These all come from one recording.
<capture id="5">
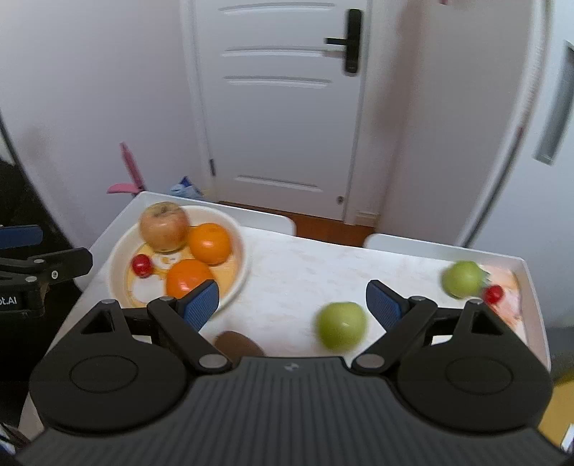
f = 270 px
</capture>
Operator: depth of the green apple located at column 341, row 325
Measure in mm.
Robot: 246 millimeters
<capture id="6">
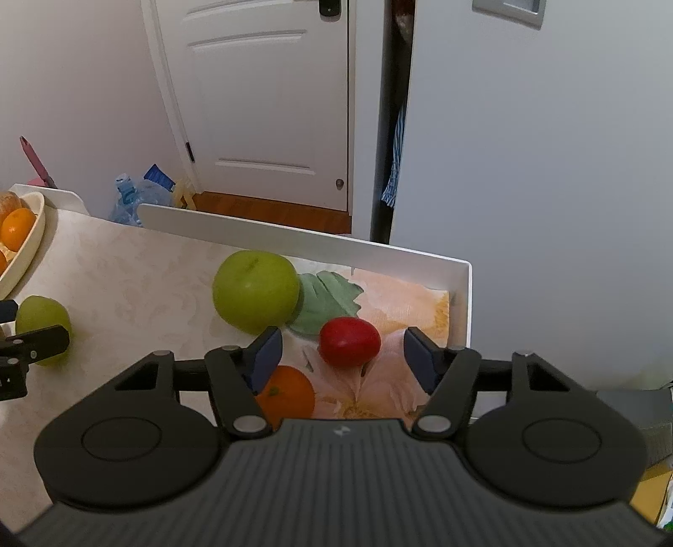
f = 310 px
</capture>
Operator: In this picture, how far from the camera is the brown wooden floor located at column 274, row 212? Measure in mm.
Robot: 1397 millimeters
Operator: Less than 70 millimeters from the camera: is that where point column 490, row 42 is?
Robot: nope
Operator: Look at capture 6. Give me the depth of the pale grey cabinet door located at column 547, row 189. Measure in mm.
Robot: 206 millimeters
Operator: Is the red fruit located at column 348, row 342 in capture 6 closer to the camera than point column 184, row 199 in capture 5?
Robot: yep
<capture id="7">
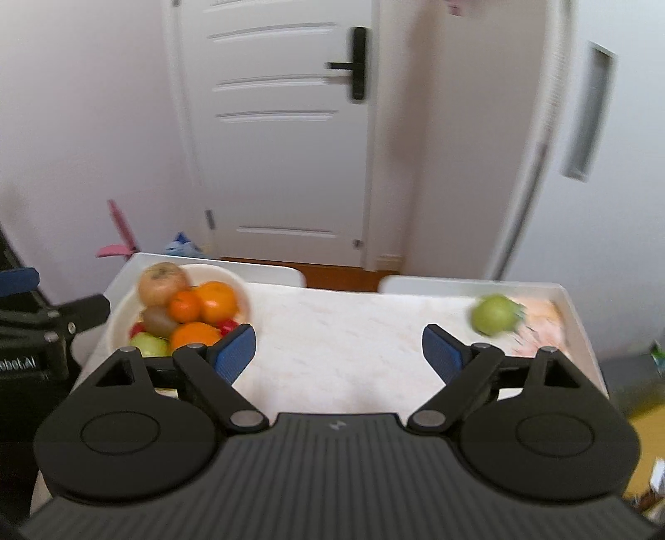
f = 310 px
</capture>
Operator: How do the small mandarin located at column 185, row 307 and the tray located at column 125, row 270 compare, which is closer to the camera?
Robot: the small mandarin
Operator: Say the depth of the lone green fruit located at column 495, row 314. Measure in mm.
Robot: 333 millimeters
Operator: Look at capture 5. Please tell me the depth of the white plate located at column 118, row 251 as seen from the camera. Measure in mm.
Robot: 324 millimeters
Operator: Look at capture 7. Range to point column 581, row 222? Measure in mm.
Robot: 377 millimeters
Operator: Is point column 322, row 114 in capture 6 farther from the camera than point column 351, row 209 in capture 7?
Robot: nope
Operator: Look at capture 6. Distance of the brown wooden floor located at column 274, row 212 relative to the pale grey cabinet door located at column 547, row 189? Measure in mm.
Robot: 1290 millimeters
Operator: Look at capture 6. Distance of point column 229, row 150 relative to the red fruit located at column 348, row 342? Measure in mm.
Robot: 1304 millimeters
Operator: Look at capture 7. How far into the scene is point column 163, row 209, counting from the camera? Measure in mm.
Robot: 1140 millimeters
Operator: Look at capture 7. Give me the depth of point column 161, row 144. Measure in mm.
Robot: 1047 millimeters
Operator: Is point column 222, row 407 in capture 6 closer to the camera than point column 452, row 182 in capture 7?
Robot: yep
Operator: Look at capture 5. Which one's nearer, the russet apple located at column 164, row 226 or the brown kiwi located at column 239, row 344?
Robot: the brown kiwi
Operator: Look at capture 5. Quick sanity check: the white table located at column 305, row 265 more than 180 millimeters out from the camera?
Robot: yep
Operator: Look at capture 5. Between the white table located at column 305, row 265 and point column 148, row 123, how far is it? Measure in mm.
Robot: 970 millimeters
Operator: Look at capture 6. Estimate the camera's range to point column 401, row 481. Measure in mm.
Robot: 41 millimeters
